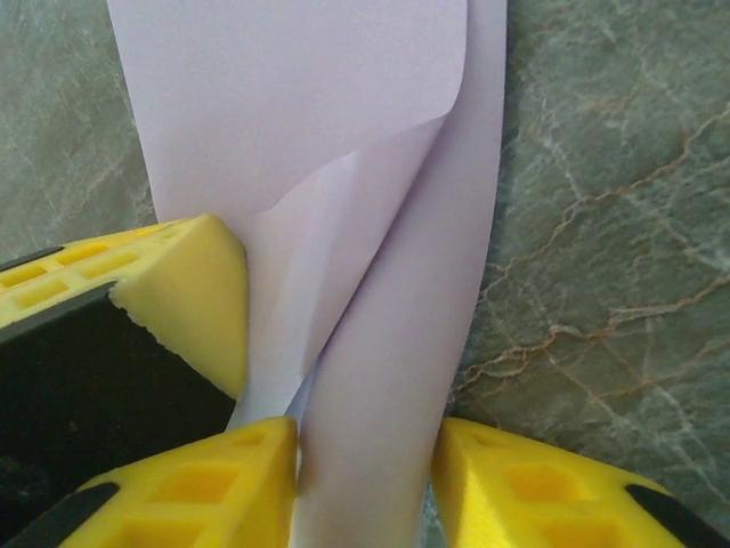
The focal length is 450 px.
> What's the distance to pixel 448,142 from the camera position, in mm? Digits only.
82
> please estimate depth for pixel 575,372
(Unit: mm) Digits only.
78
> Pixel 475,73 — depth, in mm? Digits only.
79
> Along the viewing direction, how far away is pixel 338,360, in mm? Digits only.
93
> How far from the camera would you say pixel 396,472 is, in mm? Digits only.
89
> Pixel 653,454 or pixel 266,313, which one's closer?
pixel 653,454
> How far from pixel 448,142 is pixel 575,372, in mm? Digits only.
47
